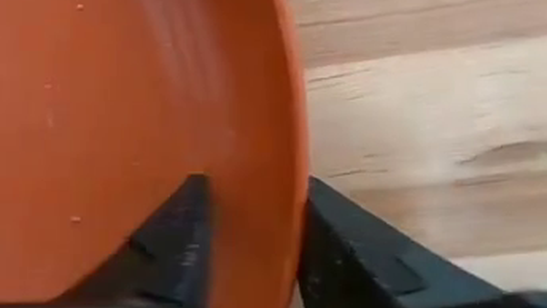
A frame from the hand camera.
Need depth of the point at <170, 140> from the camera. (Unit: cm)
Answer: Its depth is about 11 cm.
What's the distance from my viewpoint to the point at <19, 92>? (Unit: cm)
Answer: Approximately 11 cm.
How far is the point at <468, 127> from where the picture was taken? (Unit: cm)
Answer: It's 11 cm away.
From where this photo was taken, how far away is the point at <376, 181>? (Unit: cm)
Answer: Somewhere near 11 cm.
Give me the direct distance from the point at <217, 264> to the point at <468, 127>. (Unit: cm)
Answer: ~6 cm
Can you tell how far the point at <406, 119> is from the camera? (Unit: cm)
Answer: It's about 11 cm away.
